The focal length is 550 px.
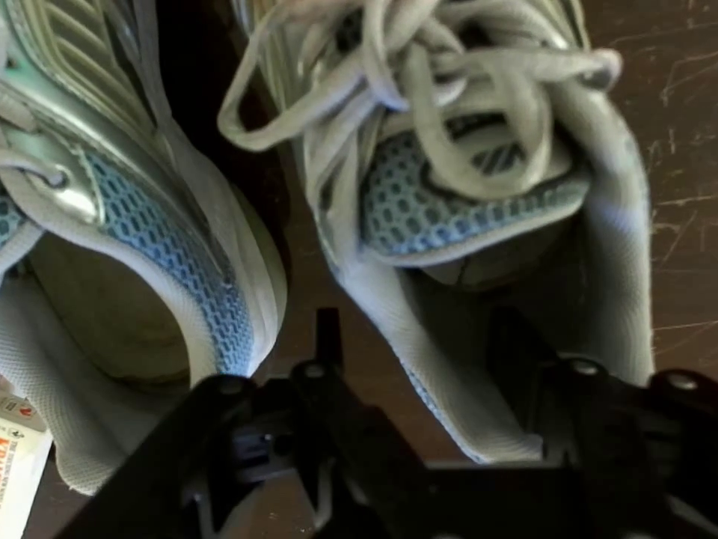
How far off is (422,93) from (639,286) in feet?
0.236

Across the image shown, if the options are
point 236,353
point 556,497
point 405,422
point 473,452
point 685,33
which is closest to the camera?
point 556,497

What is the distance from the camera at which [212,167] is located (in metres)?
0.202

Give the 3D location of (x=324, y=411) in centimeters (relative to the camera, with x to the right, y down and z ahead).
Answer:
(-0.6, 2.7, 10.3)

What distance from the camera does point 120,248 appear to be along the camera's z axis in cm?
13.1

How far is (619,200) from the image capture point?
0.119 m

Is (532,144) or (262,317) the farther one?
(262,317)

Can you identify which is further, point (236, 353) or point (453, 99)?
point (236, 353)

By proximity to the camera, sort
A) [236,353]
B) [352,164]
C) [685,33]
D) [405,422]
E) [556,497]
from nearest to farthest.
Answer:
[556,497] → [352,164] → [236,353] → [685,33] → [405,422]

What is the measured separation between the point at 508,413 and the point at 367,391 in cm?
12.4

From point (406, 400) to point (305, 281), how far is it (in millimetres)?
82

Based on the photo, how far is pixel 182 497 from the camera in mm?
86

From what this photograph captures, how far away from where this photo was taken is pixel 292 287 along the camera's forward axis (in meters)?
0.247

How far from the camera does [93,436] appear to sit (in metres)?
0.175

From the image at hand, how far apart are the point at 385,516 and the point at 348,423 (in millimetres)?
25

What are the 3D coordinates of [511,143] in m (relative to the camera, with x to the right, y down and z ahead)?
(0.030, -0.025, 0.112)

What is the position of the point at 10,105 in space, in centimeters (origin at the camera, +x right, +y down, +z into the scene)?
(-7.4, -3.5, 11.2)

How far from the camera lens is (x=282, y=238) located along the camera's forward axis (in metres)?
0.237

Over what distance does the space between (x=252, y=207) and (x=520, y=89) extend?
137mm

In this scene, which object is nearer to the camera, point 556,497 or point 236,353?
point 556,497

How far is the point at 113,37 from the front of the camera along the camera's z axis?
143 mm

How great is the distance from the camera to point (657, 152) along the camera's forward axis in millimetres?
221
